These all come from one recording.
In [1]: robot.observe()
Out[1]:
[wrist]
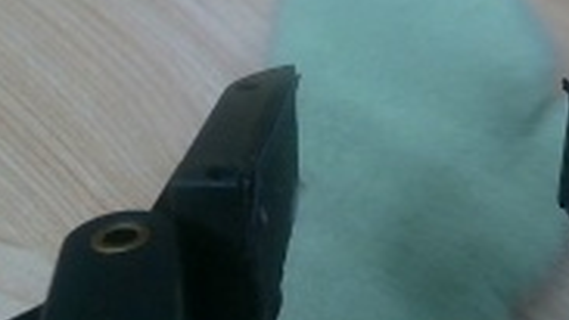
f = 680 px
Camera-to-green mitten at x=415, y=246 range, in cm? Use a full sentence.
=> Judging by eye, the green mitten at x=415, y=246 is 14.8 centimeters from the camera.
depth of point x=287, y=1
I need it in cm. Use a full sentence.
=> Point x=287, y=1 sits 18.7 centimeters from the camera.
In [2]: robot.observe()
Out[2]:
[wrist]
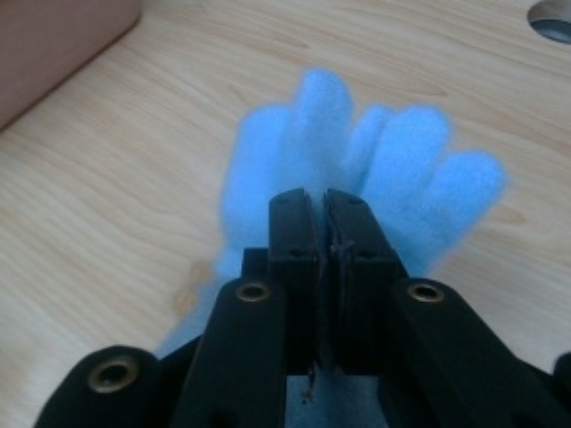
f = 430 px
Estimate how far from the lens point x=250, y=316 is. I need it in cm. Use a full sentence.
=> Point x=250, y=316 lies at roughly 6.5 centimeters from the camera.
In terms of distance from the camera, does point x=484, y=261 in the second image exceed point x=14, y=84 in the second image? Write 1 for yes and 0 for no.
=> 0
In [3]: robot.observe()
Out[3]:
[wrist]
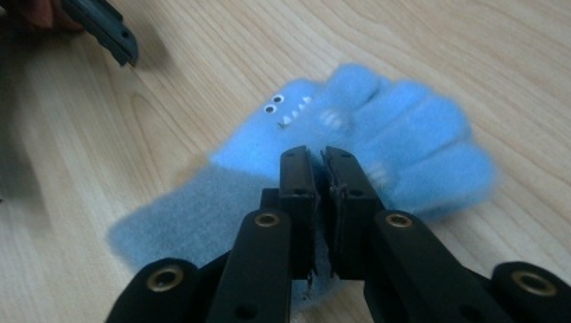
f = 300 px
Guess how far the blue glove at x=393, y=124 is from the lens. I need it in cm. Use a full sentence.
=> From the viewpoint of this photo, the blue glove at x=393, y=124 is 10.3 centimeters away.
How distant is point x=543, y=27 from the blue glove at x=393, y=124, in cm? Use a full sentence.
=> The distance from the blue glove at x=393, y=124 to point x=543, y=27 is 12.2 centimeters.
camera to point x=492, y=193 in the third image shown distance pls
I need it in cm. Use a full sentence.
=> The picture puts point x=492, y=193 in the third image shown at a depth of 12.5 centimeters.
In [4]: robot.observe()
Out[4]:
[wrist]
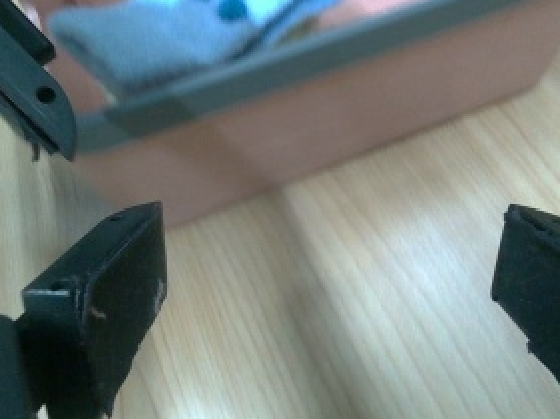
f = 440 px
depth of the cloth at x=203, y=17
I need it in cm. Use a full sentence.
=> The distance from the camera to the cloth at x=203, y=17 is 18.3 centimeters.
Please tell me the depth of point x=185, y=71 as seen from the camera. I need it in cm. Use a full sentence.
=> Looking through the camera, point x=185, y=71 is about 17.3 centimeters away.
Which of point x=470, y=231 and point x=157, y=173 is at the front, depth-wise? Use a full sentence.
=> Between point x=470, y=231 and point x=157, y=173, the one more in the foreground is point x=157, y=173.
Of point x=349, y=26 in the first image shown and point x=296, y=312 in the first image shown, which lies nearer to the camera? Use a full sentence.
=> Looking at point x=349, y=26 in the first image shown and point x=296, y=312 in the first image shown, the camera sits closer to point x=296, y=312 in the first image shown.
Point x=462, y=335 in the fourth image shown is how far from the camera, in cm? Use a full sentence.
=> Point x=462, y=335 in the fourth image shown lies at roughly 17.7 centimeters from the camera.
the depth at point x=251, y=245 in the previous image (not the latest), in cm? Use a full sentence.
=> Point x=251, y=245 in the previous image (not the latest) has a depth from the camera of 6.3 centimeters.
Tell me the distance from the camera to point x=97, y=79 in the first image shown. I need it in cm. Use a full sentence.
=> Seen from the camera, point x=97, y=79 in the first image shown lies at a depth of 18.6 centimeters.
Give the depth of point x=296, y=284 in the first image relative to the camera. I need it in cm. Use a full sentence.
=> The distance between the lens and point x=296, y=284 in the first image is 15.0 centimeters.
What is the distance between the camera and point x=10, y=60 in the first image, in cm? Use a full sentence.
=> From the lens, point x=10, y=60 in the first image is about 19.2 centimeters away.
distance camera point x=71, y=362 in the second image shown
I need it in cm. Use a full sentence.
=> Point x=71, y=362 in the second image shown is at a depth of 19.5 centimeters.
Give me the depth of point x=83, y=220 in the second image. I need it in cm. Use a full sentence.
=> Seen from the camera, point x=83, y=220 in the second image lies at a depth of 23.4 centimeters.
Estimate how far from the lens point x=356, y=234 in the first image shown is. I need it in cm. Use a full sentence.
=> The distance between the lens and point x=356, y=234 in the first image shown is 15.2 centimeters.
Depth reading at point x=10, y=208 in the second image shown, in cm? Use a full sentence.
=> Point x=10, y=208 in the second image shown appears at a camera distance of 24.2 centimeters.
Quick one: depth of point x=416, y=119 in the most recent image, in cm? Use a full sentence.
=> Point x=416, y=119 in the most recent image sits 21.5 centimeters from the camera.
